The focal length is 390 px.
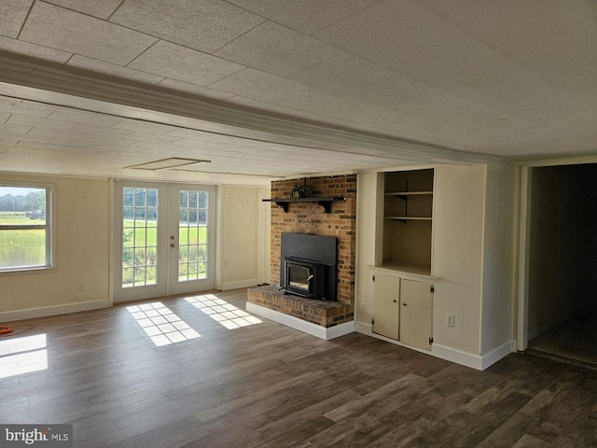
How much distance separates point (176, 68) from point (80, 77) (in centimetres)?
39

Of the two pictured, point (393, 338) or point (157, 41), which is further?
point (393, 338)

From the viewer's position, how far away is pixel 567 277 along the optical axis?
5.84 metres

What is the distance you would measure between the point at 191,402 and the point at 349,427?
1.33 m

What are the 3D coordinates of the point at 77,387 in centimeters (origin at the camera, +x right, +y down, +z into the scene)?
(-198, 147, 353)

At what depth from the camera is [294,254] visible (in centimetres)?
596

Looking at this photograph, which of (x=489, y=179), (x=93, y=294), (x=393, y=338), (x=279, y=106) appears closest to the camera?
(x=279, y=106)

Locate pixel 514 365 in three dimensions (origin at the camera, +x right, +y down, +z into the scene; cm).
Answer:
(231, 151, 420)

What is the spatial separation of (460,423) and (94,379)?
3.24 metres

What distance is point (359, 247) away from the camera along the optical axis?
523 centimetres

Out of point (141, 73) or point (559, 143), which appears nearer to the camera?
point (141, 73)

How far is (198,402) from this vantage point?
10.8ft

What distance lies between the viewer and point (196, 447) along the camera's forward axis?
2682 mm

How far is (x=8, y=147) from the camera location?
3.18 m

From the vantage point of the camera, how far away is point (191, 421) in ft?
9.89

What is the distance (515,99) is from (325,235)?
384 cm

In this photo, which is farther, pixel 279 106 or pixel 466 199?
pixel 466 199

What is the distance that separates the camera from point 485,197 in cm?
408

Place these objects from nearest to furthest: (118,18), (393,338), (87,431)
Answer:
(118,18), (87,431), (393,338)

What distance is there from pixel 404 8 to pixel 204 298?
6562mm

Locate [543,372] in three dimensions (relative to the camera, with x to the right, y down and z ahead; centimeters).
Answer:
(249, 151, 400)

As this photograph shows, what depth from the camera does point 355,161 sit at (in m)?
4.01

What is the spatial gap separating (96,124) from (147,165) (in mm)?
2310
